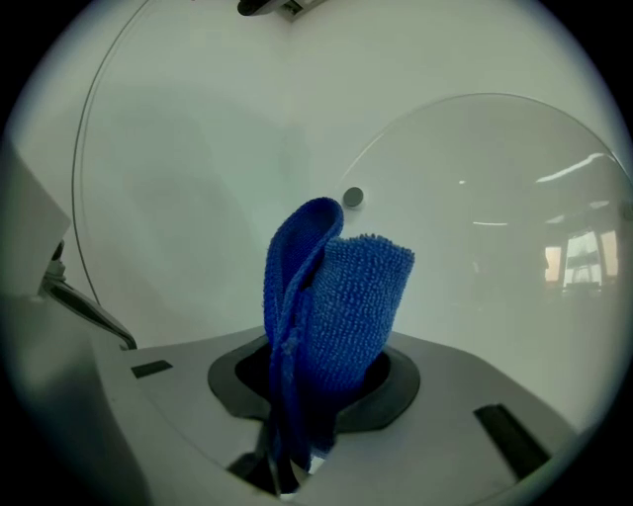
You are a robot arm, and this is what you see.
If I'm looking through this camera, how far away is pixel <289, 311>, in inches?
I'd say 2.5 inches.

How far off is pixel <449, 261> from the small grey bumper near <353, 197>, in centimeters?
About 30.4 centimeters, straight-line.

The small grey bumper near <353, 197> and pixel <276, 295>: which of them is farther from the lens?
Looks like the small grey bumper near <353, 197>.

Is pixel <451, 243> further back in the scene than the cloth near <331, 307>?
yep

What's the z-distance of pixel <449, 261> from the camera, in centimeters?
About 28.9 centimeters.

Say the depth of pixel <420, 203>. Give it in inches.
Maybe 12.3 inches.

